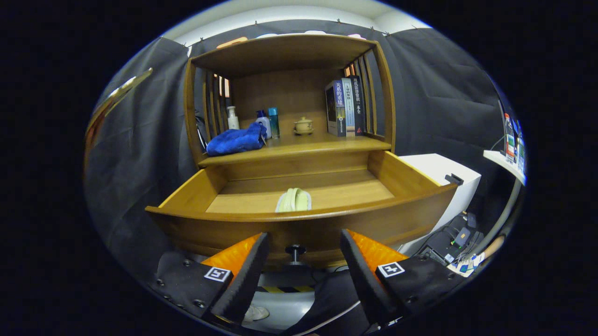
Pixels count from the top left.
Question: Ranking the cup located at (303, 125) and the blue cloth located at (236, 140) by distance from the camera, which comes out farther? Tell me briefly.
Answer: That's the cup.

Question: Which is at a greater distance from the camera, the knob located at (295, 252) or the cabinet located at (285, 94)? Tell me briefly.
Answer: The cabinet is deeper.

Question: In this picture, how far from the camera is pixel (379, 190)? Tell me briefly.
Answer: I'd estimate 38.4 centimeters.

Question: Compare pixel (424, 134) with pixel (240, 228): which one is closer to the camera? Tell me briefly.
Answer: pixel (240, 228)

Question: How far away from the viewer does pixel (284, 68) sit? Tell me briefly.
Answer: Roughly 54.3 centimeters from the viewpoint.

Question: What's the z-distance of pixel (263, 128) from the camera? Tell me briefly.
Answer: The camera is 53.1 centimeters from pixel (263, 128).

